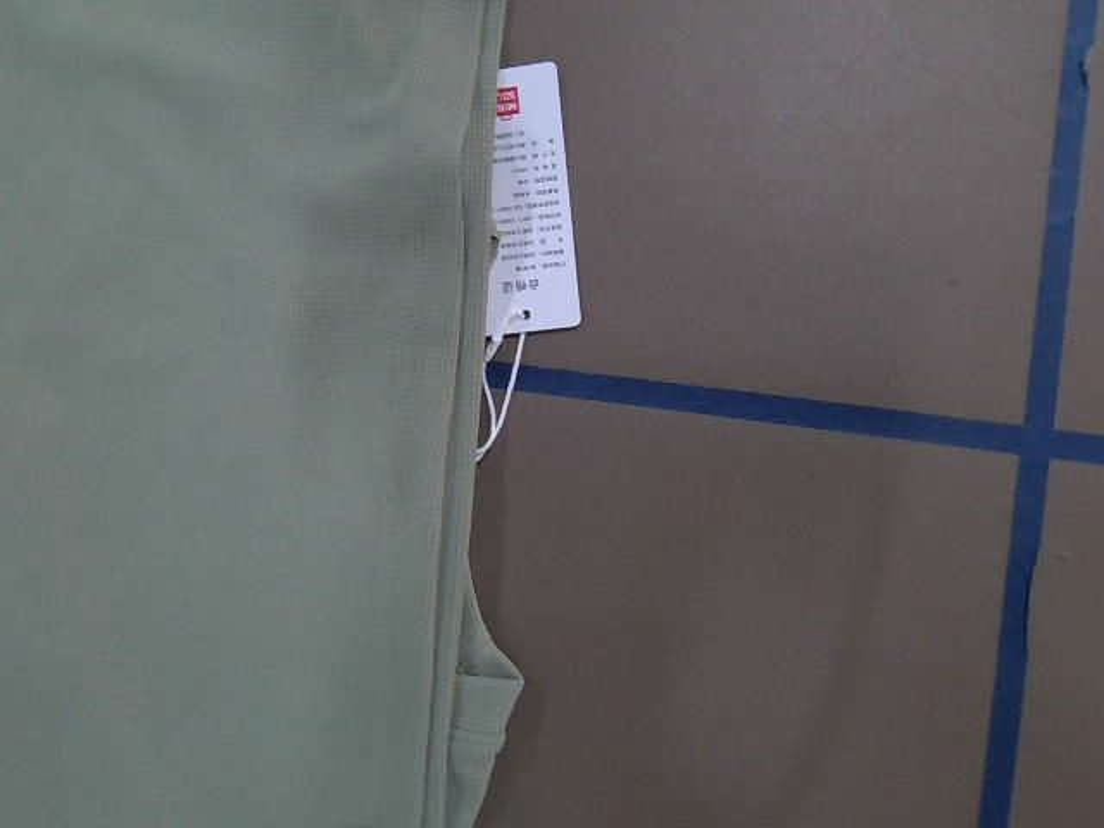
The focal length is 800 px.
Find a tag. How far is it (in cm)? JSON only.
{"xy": [535, 280], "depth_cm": 29.3}
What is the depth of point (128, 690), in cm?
29.3
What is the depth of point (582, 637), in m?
0.282
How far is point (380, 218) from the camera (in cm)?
28.8
